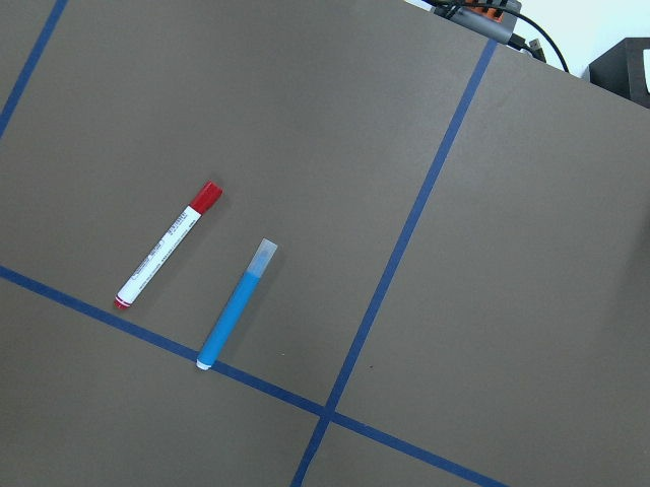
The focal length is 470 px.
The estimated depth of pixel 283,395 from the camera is 44.3 cm.
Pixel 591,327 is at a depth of 45.6 cm.
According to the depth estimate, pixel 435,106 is 46.2 cm from the camera.
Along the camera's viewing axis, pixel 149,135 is 45.1 cm out.
